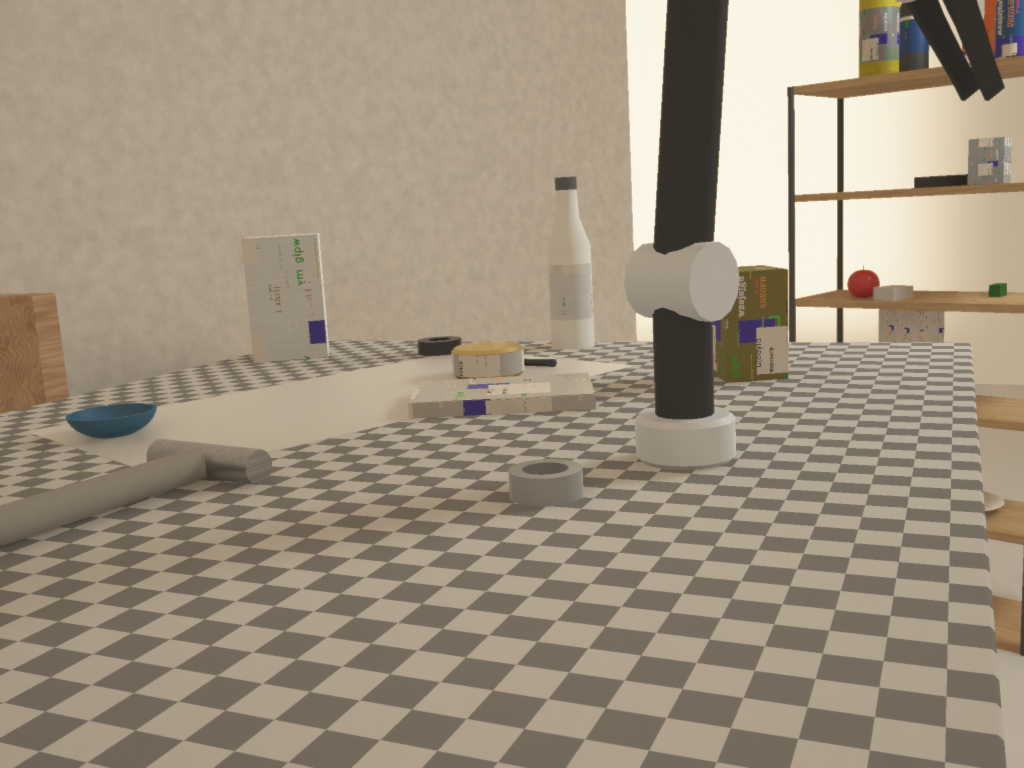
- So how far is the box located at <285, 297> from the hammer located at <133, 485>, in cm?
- ~71.5cm
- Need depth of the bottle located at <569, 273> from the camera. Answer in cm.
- ~134.7cm
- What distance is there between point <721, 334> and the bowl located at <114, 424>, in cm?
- ~61.3cm
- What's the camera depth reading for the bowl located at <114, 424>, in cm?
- ~92.8cm
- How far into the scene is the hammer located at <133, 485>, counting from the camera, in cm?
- ~70.6cm
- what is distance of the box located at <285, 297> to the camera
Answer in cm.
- ~139.3cm
